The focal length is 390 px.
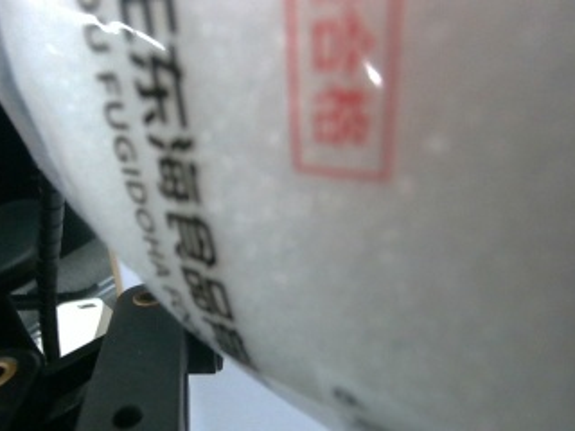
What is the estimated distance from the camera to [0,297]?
24.2cm

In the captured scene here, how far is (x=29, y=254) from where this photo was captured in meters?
0.245

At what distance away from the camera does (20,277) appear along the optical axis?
9.49 inches

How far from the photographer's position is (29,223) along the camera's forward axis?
26.7 centimetres
